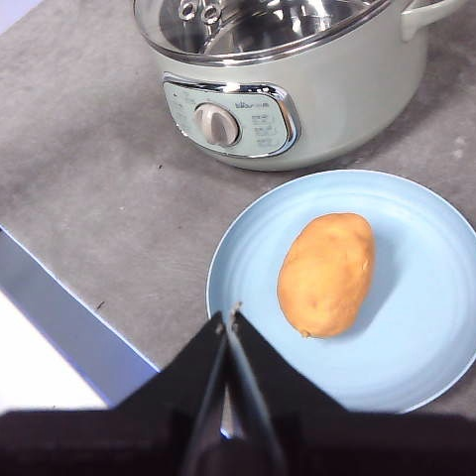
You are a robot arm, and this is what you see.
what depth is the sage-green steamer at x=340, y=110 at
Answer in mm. About 348 millimetres
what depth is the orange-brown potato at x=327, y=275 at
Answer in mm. About 293 millimetres
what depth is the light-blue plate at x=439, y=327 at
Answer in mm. About 309 millimetres
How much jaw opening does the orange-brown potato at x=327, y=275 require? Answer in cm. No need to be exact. About 6 centimetres
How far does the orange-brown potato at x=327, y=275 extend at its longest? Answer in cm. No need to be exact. About 9 centimetres
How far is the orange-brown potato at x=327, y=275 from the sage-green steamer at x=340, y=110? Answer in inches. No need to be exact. About 5 inches
